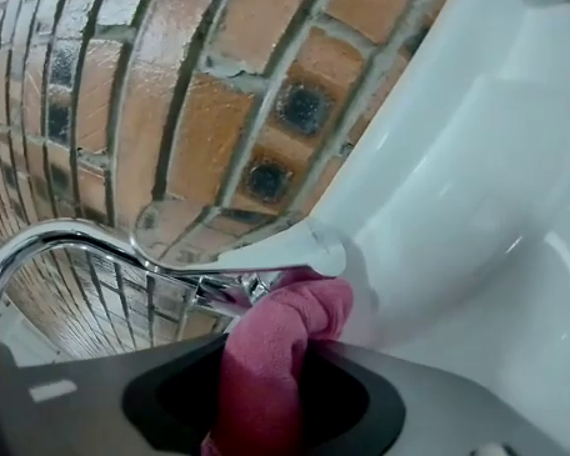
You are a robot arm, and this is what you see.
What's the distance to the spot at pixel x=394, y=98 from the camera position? 0.116 meters.
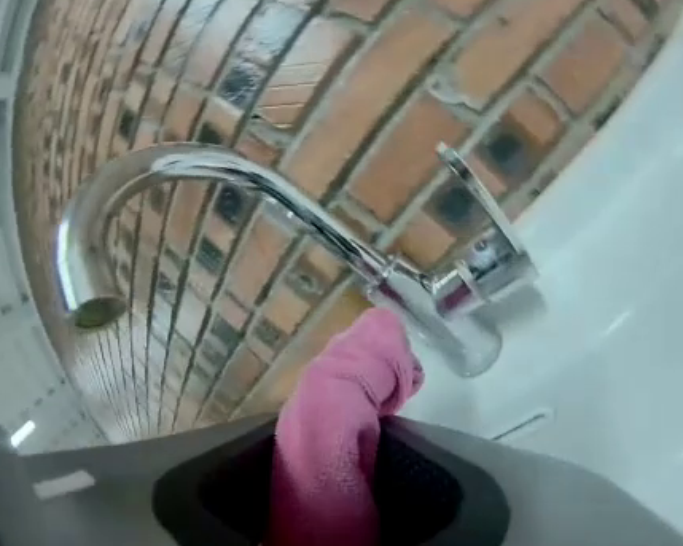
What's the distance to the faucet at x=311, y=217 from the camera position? 0.155 meters.
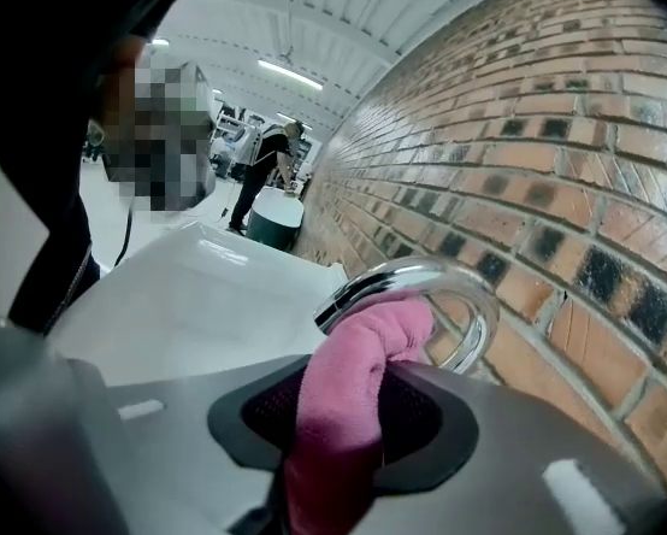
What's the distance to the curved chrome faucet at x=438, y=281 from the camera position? 0.089 meters.
